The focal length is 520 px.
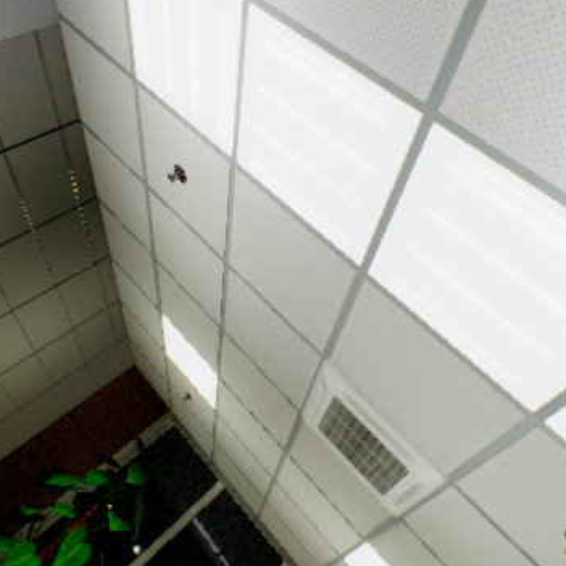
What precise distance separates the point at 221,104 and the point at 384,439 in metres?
2.26

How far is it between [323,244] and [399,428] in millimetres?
1285

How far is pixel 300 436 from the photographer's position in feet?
15.1

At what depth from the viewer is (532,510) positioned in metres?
2.71

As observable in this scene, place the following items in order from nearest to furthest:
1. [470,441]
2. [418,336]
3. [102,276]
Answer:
1. [418,336]
2. [470,441]
3. [102,276]

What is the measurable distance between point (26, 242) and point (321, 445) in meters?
3.37

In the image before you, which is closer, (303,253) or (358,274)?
(358,274)

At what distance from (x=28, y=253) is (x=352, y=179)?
402cm

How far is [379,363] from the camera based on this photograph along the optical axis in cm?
300

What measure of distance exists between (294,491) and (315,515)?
30cm

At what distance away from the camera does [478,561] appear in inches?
136

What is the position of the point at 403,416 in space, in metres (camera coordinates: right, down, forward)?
(0.71, 0.77, 3.13)

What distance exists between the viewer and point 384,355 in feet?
9.58

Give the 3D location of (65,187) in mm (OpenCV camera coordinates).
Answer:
(-2094, -928, 4865)

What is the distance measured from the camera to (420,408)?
9.69 feet

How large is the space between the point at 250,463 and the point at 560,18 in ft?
19.2

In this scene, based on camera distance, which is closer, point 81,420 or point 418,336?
point 418,336

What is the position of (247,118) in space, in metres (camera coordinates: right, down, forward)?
(-0.19, -0.87, 2.63)

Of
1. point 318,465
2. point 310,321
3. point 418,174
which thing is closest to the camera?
point 418,174

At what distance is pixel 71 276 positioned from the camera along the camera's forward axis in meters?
5.86

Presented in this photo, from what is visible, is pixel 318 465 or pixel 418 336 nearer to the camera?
pixel 418 336

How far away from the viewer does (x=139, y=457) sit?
7.99 meters

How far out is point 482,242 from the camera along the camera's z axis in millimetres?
1977
